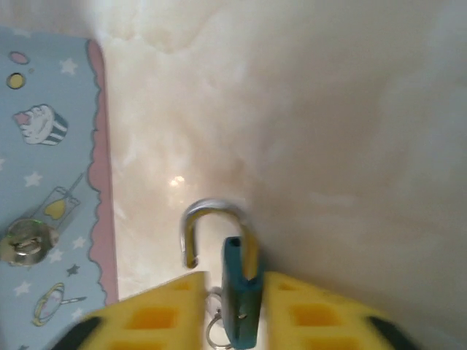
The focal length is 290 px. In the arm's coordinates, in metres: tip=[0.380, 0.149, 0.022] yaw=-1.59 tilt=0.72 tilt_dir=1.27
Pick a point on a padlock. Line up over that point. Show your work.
Padlock: pixel (239, 292)
Going straight down, the gripper lands at: (235, 286)
Offset right in the image: about 0.007 m
Offset up in the image: about 0.004 m
Image right, in the arm's axes = (cos(yaw), sin(yaw)) = (cos(-1.59), sin(-1.59)) = (-0.019, -1.000)
Image up, in the arm's axes = (-sin(yaw), cos(yaw)) = (1.000, -0.019)
Move = offset right * image right + offset up * image up = 0.007 * (-0.019, -1.000) + 0.004 * (1.000, -0.019) = (0.004, -0.007) m
New position = tip + move = (0.380, 0.149) + (0.004, -0.007) = (0.384, 0.142) m
Distance to move = sqrt(0.004^2 + (-0.007)^2) = 0.008 m
Lined up to begin with (within 0.02 m)? 0.008 < 0.02, so yes
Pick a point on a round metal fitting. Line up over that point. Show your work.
Round metal fitting: pixel (28, 241)
Going straight down, the gripper lands at: (235, 286)
Offset right in the image: about -0.085 m
Offset up in the image: about 0.001 m
Image right, in the arm's axes = (cos(yaw), sin(yaw)) = (cos(-1.59), sin(-1.59)) = (-0.019, -1.000)
Image up, in the arm's axes = (-sin(yaw), cos(yaw)) = (1.000, -0.019)
Move = offset right * image right + offset up * image up = -0.085 * (-0.019, -1.000) + 0.001 * (1.000, -0.019) = (0.003, 0.085) m
New position = tip + move = (0.380, 0.149) + (0.003, 0.085) = (0.383, 0.234) m
Distance to move = sqrt(0.003^2 + 0.085^2) = 0.085 m
Lined up to begin with (within 0.02 m)? 0.085 >= 0.02, so no
